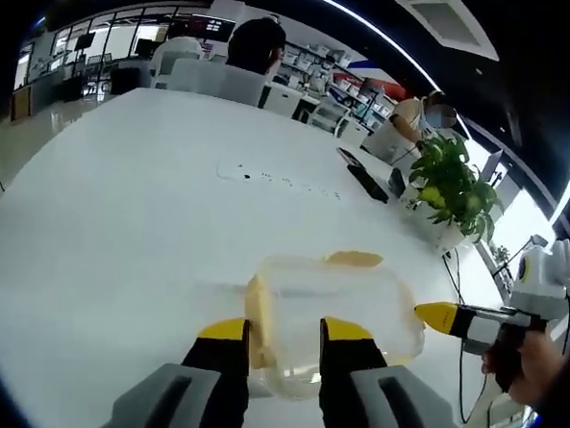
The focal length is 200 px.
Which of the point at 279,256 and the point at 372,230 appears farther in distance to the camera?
the point at 372,230

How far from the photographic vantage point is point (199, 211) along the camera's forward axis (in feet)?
0.821

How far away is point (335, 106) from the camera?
272.4 centimetres

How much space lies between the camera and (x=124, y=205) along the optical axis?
20.0 centimetres

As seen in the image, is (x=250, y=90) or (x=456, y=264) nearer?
(x=456, y=264)

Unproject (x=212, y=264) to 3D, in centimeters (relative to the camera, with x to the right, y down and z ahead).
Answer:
(-7.7, 5.3, 20.3)

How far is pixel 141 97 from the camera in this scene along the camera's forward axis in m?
0.493

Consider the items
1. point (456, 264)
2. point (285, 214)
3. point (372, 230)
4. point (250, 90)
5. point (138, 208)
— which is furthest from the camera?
point (250, 90)

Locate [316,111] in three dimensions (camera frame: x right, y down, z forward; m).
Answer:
(0.466, -1.536, 2.729)

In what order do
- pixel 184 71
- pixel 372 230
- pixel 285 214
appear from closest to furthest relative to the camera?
1. pixel 285 214
2. pixel 372 230
3. pixel 184 71

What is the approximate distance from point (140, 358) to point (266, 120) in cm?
74.7

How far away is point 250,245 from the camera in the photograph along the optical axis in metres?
0.244

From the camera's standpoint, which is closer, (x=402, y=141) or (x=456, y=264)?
(x=456, y=264)

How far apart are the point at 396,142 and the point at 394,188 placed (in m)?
0.770

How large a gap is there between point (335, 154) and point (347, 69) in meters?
5.335

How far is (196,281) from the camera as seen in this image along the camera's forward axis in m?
0.181

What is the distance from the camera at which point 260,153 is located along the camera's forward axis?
0.449m

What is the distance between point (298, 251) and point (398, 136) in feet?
4.456

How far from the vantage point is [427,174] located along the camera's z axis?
495mm

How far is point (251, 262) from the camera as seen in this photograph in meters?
0.227

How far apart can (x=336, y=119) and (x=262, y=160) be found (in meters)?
2.916

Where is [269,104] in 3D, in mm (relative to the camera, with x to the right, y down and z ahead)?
(-215, -1539, 2553)

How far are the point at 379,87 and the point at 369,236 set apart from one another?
4488mm
